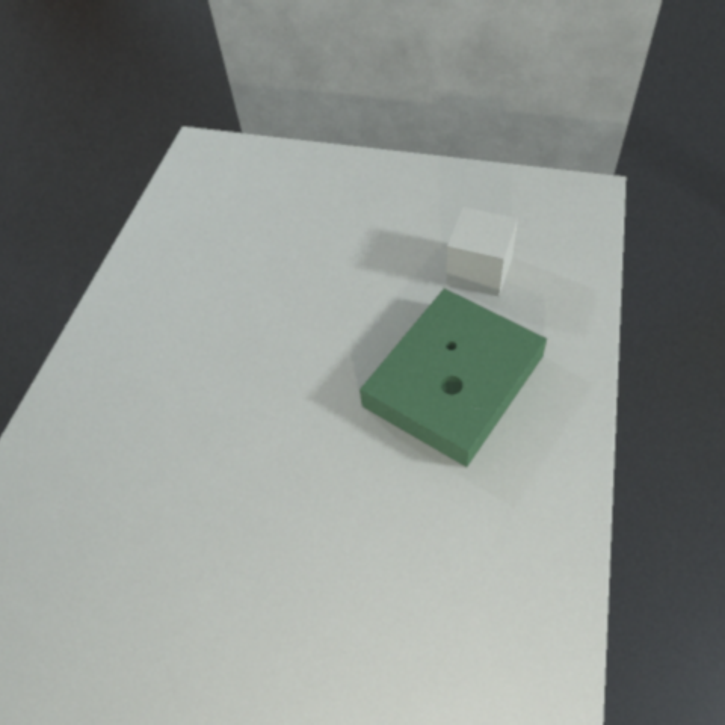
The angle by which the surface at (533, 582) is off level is 0 degrees.
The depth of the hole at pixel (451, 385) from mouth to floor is 1.0 centimetres.
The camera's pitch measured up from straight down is 35 degrees.
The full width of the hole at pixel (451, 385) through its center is 2.1 centimetres.
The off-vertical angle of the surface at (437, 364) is 90 degrees.
